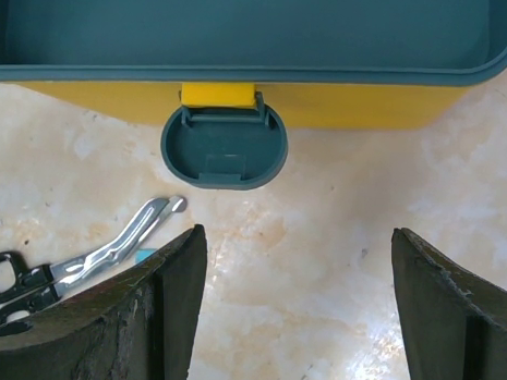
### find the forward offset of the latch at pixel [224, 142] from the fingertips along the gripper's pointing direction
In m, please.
Approximately 0.047 m

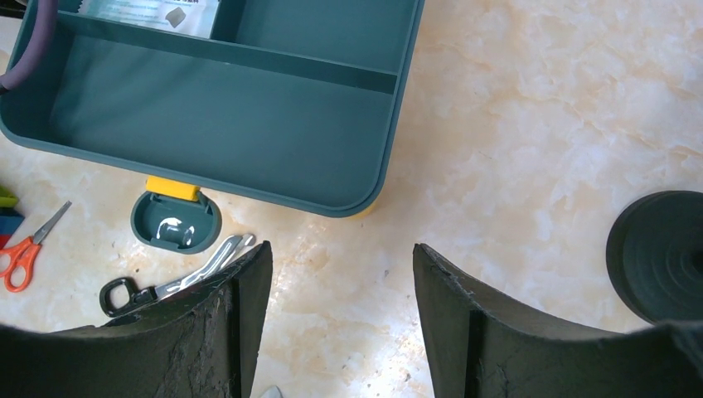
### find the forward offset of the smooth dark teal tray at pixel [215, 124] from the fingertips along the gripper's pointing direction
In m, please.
Approximately 0.089 m

